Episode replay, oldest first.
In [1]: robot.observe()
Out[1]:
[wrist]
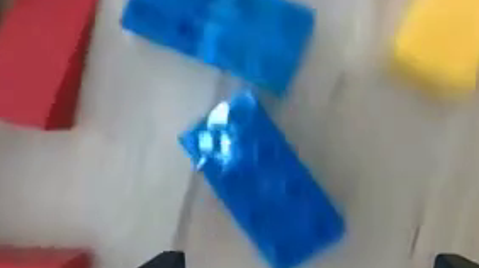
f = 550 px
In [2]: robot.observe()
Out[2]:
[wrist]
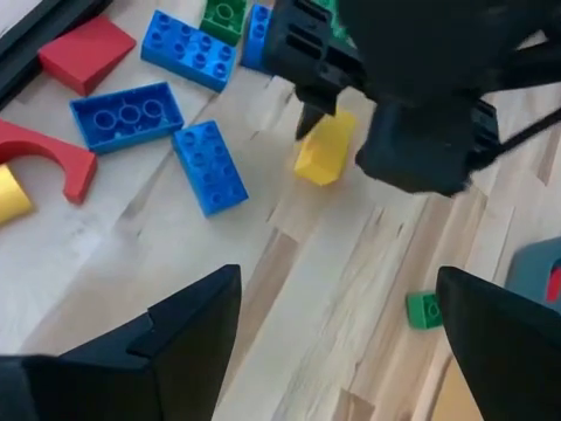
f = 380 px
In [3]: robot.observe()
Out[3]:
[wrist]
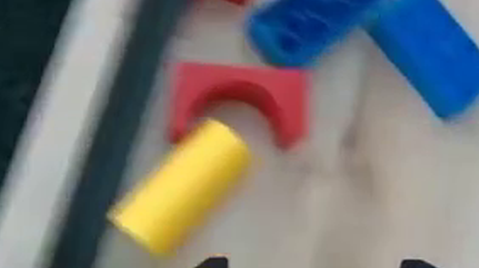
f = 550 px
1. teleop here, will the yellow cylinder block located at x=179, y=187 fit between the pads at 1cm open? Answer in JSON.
{"result": false}
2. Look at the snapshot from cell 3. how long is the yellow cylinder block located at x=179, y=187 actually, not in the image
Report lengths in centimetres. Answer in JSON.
{"result_cm": 6.2}
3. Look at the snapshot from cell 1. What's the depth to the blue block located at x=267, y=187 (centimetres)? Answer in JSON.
{"result_cm": 19.9}
